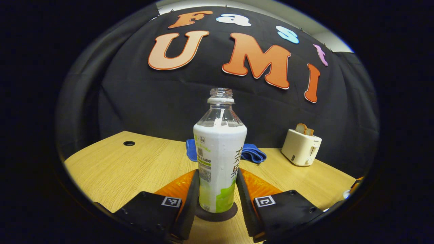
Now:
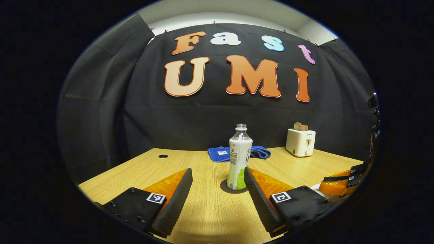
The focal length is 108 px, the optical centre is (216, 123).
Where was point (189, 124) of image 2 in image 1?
[167, 106]
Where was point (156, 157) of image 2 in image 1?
[120, 144]
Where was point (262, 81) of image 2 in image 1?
[269, 67]
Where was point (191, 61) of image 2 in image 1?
[187, 33]
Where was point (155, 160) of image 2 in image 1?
[116, 149]
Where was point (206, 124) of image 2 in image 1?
[188, 109]
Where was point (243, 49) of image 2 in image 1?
[253, 31]
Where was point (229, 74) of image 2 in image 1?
[230, 51]
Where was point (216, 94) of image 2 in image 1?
[208, 71]
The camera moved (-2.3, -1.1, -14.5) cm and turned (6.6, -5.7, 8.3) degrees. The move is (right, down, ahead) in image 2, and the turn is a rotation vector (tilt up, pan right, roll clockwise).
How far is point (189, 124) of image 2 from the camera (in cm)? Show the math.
In image 1: (167, 106)
Lens distortion: too large to triangulate
Depth by eye: about 59.9 cm
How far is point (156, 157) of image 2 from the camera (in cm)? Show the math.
In image 1: (120, 144)
Lens distortion: too large to triangulate
Depth by eye: about 45.8 cm
